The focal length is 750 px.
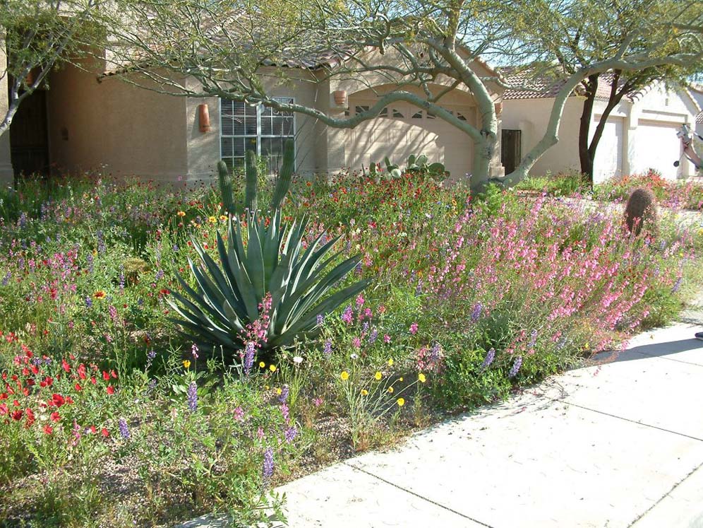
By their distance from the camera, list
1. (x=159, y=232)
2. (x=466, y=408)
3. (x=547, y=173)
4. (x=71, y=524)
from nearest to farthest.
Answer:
(x=71, y=524)
(x=466, y=408)
(x=159, y=232)
(x=547, y=173)

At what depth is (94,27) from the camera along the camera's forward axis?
11.6 m

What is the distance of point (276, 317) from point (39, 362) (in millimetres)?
1671

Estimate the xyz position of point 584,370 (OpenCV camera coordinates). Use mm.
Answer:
(1933, 886, 6238)

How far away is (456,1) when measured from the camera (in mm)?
9742

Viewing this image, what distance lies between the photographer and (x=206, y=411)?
4230 mm

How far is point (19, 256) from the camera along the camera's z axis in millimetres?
7781

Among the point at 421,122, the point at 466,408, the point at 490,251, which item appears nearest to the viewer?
the point at 466,408

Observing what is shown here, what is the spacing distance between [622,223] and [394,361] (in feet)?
18.4

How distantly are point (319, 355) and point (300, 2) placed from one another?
577 cm

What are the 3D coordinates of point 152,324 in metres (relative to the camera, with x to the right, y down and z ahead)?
(-1.68, 0.51, 6.32)

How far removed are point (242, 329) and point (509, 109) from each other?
987 inches

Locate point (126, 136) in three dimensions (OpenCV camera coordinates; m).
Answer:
(-5.17, -2.94, 17.27)

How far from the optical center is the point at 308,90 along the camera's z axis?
18.0 meters

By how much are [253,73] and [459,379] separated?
6681 millimetres

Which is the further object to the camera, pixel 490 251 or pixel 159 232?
pixel 159 232

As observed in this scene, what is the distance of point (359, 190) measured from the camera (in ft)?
34.0

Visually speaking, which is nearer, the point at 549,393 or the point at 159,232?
the point at 549,393

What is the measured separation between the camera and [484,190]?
37.5 ft

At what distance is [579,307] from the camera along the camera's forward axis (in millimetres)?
6539

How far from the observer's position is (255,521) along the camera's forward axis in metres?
3.57

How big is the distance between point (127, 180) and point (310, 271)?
8.13 m

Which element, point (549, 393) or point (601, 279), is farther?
point (601, 279)
